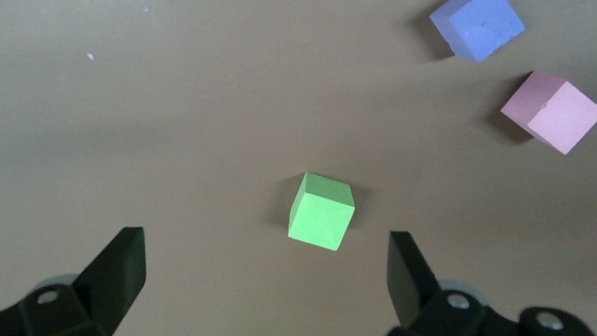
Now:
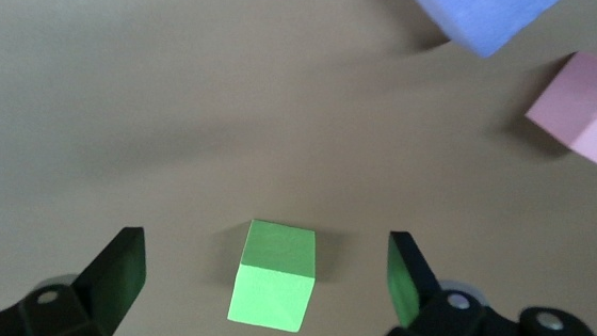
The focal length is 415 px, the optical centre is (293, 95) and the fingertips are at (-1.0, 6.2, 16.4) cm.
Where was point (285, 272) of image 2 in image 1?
[334, 201]
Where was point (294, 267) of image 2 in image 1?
[340, 199]
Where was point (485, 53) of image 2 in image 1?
[479, 58]
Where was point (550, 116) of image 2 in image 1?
[514, 109]
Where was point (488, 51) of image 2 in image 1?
[481, 57]
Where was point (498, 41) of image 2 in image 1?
[487, 52]
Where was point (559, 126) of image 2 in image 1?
[519, 115]
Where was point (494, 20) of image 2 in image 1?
[485, 39]
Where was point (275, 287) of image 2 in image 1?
[326, 212]
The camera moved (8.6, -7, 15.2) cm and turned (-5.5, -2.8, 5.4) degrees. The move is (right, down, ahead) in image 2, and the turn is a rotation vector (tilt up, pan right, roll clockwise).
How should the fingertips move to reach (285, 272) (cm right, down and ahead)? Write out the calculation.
Same point in image 1: (334, 201)
Lens distortion: small
Corrected for the turn = (334, 201) rotated by (5.5, 2.8, -5.4) degrees = (361, 155)
Disparity in y = 155 − 272 = -117 px
Pixels from centre = 155 − 95 = 60 px
Depth = (focal length × move down − pixels from centre × move ahead) ÷ disparity = (415 × (-7) − 60 × 15.2) ÷ (-117) = (-2905 − 912) ÷ (-117) = -3817 ÷ (-117) = 32.6 cm
Right of the camera = (x − centre x) × depth ÷ focal length = (285 − 293) × 32.6 ÷ 415 = -0.6 cm
Down from the camera = (y − centre y) × depth ÷ focal length = (272 − 95) × 32.6 ÷ 415 = 13.9 cm
From the fingertips = (right, down, depth) − fingertips = (-0.6, 13.9, 32.6) − (-1.0, 6.2, 16.4) = (0.4, 7.7, 16.2) cm
Between the fingers? no
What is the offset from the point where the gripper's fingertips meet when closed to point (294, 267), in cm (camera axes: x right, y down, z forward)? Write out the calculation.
Same point in image 1: (340, 199)
Lens distortion: small
Corrected for the turn = (340, 199) rotated by (5.5, 2.8, -5.4) degrees = (367, 152)
Disparity in y = 152 − 267 = -115 px
Pixels from centre = 152 − 95 = 57 px
Depth = (focal length × move down − pixels from centre × move ahead) ÷ disparity = (415 × (-7) − 57 × 15.2) ÷ (-115) = (-2905 − 866.4) ÷ (-115) = -3771.4 ÷ (-115) = 32.8 cm
Right of the camera = (x − centre x) × depth ÷ focal length = (294 − 293) × 32.8 ÷ 415 = 0.1 cm
Down from the camera = (y − centre y) × depth ÷ focal length = (267 − 95) × 32.8 ÷ 415 = 13.6 cm
From the fingertips = (right, down, depth) − fingertips = (0.1, 13.6, 32.8) − (-1.0, 6.2, 16.4) = (1.1, 7.4, 16.4) cm
Between the fingers? no
